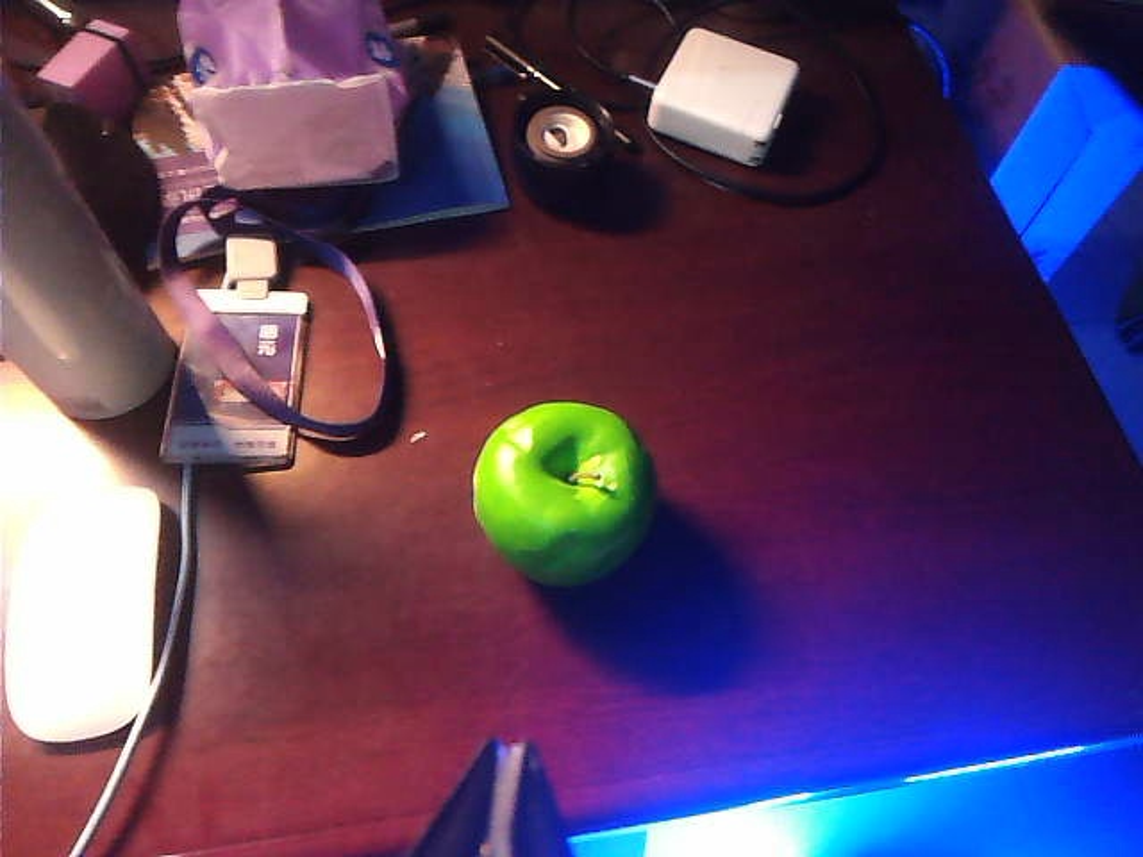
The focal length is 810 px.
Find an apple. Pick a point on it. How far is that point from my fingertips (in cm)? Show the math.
Where the fingertips would meet: at (507, 755), depth ≈ 9.5 cm
Apple: at (563, 491), depth ≈ 33.2 cm
Ahead = object depth - fingertip depth = 33.2 - 9.5 = 23.7 cm
Right of the fingertips ≈ 0.0 cm
Down from the fingertips ≈ -1.3 cm
Straight-line distance = √(ahead² + right² + down²) = √(23.7² + 0.0² + (-1.3)²) = 23.7 cm
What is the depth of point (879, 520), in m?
0.411
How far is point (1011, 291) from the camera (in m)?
0.491
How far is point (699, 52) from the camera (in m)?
0.535
